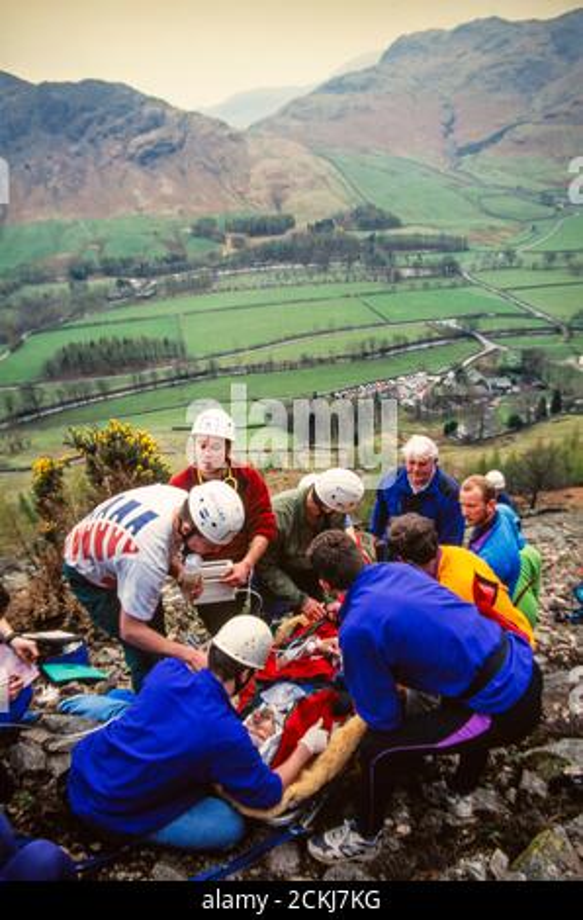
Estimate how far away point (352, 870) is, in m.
3.69
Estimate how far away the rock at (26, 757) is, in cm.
435.9
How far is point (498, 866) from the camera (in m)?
3.70
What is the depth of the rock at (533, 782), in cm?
436.1
